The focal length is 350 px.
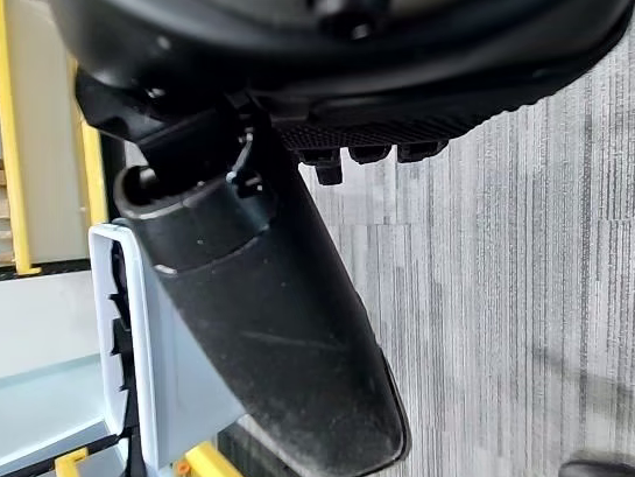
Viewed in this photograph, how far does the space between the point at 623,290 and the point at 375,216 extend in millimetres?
473

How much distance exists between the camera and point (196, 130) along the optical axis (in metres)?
0.06

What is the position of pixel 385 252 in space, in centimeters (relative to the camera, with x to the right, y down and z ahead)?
(15.8, 3.4, 82.7)

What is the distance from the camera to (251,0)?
0.04 m

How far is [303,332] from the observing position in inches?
2.90

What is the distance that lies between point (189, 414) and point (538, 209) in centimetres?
77.9

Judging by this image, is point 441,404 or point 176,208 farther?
point 441,404

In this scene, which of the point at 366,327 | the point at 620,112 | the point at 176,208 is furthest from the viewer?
the point at 620,112

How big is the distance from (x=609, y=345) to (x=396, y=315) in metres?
0.39

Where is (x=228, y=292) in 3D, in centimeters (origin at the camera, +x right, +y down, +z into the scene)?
(-1.7, 1.0, 6.9)

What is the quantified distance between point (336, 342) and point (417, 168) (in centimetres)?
70.9

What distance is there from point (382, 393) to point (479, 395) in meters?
0.71

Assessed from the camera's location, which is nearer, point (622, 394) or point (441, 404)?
point (622, 394)

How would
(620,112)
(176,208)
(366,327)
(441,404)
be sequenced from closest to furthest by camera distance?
(176,208) → (366,327) → (620,112) → (441,404)

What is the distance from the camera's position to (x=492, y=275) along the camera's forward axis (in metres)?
0.64

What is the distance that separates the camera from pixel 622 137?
486 millimetres

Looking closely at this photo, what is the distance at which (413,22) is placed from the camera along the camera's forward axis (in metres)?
0.05

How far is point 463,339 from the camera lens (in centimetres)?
69.4

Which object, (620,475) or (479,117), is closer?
(479,117)

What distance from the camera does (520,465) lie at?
2.073 feet

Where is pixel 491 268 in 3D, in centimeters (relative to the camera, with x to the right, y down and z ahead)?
(31.7, 5.6, 64.0)

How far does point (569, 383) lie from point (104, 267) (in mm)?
1063

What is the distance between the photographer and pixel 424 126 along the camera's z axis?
0.07 metres
